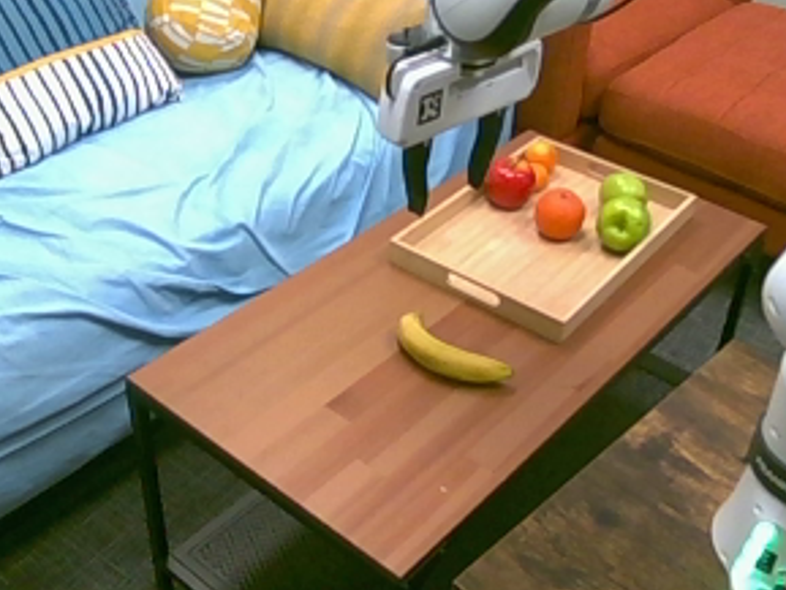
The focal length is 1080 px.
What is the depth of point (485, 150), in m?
1.132
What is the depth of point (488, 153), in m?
1.138
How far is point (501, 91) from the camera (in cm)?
109.0
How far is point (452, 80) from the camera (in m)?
1.031
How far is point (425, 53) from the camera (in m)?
1.001
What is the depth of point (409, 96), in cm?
99.4
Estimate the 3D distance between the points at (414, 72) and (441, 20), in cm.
11.3
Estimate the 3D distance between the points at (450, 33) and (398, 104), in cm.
12.9
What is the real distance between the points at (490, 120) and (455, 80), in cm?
9.6
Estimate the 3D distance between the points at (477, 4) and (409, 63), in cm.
15.3
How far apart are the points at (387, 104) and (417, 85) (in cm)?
3.5
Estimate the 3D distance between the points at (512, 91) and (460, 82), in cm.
8.5
